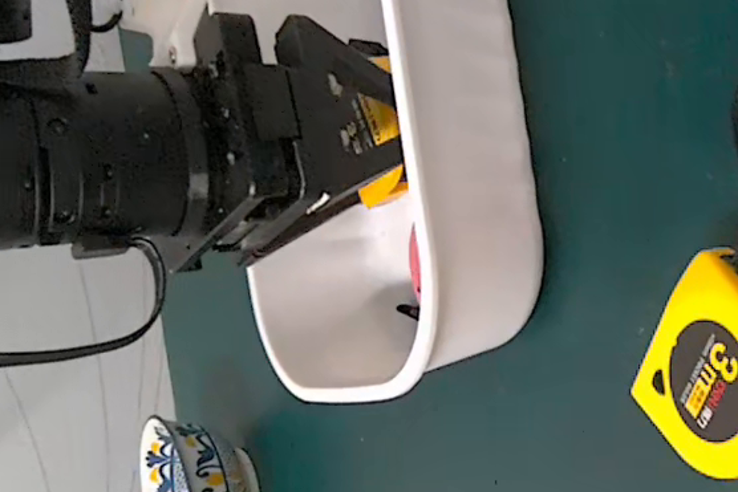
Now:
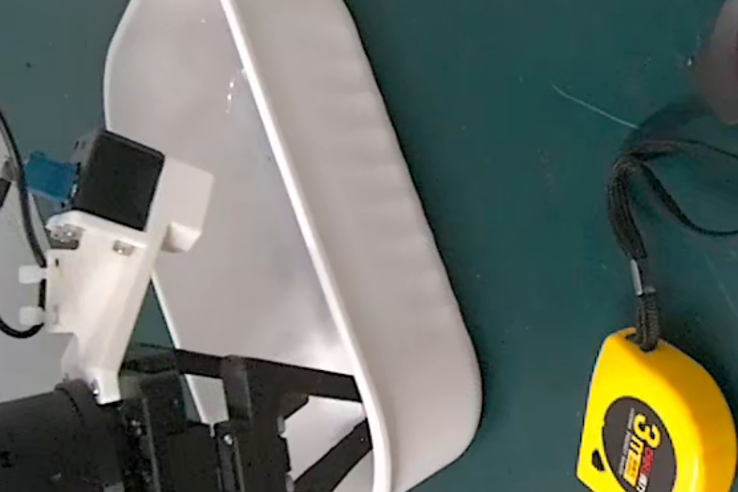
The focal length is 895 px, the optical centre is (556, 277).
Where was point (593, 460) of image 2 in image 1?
[654, 381]
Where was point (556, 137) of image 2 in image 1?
[689, 21]
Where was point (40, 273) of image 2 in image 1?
moved
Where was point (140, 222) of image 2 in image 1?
moved
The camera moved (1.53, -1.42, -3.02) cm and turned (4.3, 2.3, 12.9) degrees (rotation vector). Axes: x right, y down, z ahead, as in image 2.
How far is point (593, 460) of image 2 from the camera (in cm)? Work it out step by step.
In image 1: (654, 381)
Lens distortion: small, but non-square pixels can throw off triangulation
Estimated depth ≈ 31.7 cm
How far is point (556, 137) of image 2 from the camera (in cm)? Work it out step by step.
In image 1: (689, 21)
Lens distortion: small, but non-square pixels can throw off triangulation
Estimated depth ≈ 33.3 cm
